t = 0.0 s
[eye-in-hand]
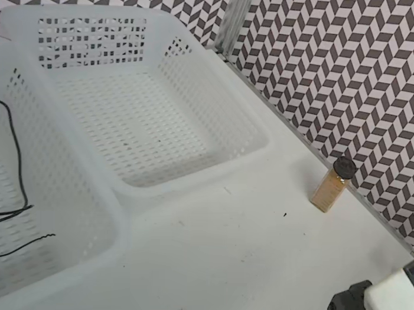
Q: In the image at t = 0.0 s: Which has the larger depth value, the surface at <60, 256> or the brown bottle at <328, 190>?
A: the brown bottle at <328, 190>
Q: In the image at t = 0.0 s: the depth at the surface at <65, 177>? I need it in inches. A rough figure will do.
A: ~23 inches
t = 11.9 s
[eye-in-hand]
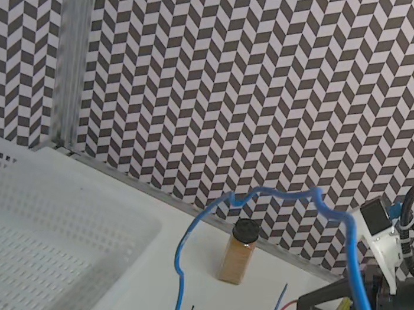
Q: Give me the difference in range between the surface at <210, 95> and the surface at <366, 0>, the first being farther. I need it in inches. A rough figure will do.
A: ~9 inches
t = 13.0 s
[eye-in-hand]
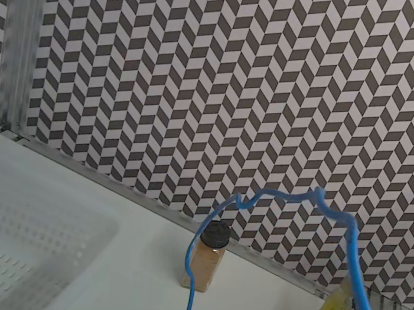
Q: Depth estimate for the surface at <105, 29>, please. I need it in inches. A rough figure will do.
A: ~31 inches
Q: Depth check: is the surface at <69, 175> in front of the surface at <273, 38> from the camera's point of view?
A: no
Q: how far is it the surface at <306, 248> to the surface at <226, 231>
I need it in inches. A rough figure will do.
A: ~8 inches
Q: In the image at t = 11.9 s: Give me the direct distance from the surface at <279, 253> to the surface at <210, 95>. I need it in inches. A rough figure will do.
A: ~12 inches
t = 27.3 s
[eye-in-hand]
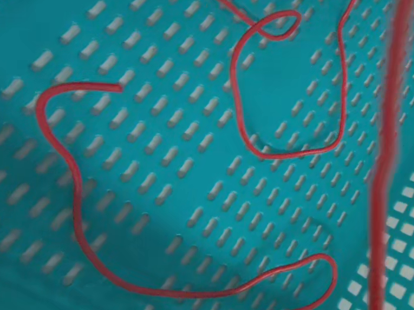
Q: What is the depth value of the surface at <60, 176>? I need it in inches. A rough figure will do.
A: ~9 inches
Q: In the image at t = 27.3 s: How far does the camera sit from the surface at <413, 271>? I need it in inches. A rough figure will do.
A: ~9 inches
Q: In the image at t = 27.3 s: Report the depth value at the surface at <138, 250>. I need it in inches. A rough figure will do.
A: ~9 inches
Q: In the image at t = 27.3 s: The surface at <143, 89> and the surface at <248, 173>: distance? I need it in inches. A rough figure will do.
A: ~3 inches
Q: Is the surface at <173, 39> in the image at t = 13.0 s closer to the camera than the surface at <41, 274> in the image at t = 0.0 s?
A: no
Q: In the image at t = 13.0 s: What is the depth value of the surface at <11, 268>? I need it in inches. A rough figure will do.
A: ~26 inches
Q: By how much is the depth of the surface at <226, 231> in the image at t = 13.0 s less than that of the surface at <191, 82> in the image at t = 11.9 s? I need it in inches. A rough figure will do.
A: 7 inches
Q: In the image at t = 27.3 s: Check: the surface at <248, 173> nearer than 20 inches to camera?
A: yes
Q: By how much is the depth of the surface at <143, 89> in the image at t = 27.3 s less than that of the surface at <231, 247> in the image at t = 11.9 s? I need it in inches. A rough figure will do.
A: 18 inches
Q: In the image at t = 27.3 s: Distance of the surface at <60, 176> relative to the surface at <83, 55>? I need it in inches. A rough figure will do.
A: ~2 inches
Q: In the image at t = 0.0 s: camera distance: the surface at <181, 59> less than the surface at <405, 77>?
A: no
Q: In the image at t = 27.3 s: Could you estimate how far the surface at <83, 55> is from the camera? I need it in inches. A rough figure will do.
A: ~9 inches
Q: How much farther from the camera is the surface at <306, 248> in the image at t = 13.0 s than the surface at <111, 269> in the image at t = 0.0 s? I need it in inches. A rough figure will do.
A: 6 inches
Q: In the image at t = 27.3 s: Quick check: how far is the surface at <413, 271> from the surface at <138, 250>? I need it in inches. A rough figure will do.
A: ~6 inches
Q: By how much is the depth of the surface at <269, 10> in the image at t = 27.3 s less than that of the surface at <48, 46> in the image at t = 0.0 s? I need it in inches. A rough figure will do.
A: 20 inches
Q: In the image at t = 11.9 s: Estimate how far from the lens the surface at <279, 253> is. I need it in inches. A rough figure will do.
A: ~31 inches
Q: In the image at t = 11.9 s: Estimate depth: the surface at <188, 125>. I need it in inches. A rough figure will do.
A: ~34 inches
